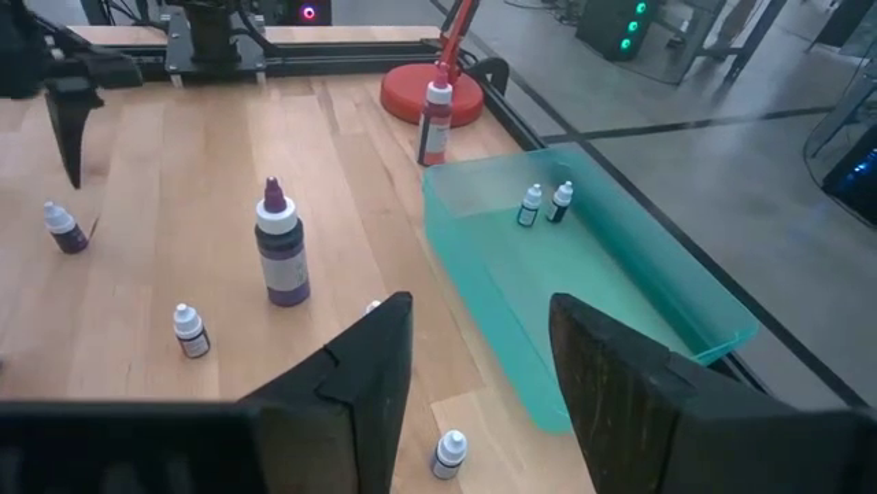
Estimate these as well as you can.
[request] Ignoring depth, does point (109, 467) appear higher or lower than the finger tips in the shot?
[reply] lower
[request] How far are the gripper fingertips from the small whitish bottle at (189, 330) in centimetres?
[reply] ~27.5 cm
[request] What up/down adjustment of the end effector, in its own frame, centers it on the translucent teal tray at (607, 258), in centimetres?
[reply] down 11.9 cm
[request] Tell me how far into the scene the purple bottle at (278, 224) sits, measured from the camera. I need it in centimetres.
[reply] ~31.3 cm
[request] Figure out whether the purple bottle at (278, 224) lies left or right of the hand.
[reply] left
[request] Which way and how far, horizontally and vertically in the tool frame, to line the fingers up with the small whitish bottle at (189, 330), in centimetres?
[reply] left 18.3 cm, down 10.8 cm
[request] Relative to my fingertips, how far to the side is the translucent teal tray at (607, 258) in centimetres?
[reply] right 16.6 cm
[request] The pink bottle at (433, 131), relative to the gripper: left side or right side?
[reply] left
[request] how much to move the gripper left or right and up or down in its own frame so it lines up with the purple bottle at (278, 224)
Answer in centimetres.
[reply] left 12.2 cm, down 4.0 cm
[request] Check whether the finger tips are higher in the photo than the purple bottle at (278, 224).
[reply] no
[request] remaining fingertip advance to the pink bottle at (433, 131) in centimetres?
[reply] ~42.3 cm
